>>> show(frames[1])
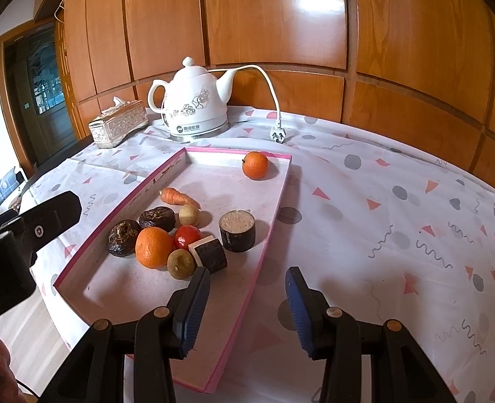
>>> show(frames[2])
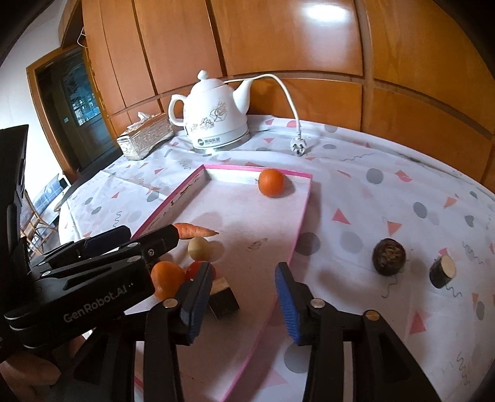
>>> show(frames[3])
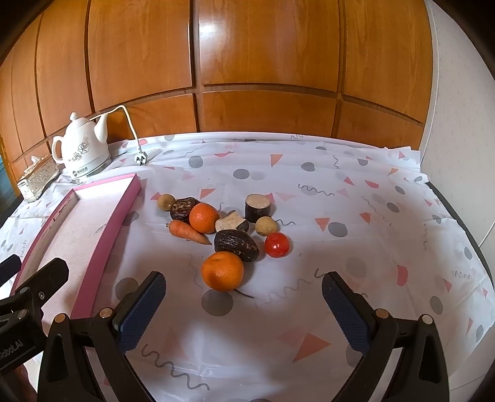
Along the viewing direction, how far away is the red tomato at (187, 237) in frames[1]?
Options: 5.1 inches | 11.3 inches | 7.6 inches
7.6 inches
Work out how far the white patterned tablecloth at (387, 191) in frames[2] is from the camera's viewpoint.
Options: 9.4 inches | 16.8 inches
9.4 inches
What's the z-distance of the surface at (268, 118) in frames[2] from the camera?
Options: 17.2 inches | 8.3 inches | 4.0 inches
17.2 inches
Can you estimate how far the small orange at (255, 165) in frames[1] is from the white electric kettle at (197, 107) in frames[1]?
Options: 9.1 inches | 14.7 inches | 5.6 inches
9.1 inches
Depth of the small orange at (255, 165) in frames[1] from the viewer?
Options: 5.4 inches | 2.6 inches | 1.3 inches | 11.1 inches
11.1 inches
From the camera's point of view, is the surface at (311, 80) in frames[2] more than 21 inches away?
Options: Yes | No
No
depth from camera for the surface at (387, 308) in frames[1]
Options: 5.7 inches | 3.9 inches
5.7 inches
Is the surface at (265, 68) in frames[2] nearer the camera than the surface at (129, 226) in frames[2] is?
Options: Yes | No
No
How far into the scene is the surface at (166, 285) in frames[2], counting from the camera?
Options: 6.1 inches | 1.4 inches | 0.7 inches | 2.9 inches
6.1 inches
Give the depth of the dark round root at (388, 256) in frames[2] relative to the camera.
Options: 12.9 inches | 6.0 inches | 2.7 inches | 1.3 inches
6.0 inches
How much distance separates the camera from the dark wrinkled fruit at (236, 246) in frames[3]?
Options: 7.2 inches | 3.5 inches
7.2 inches
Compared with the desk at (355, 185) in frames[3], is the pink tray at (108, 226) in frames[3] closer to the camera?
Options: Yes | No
Yes
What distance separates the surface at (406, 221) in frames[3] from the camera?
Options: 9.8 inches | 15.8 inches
9.8 inches
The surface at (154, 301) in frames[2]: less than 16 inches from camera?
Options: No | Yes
Yes
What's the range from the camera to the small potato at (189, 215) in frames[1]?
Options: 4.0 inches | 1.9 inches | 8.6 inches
8.6 inches
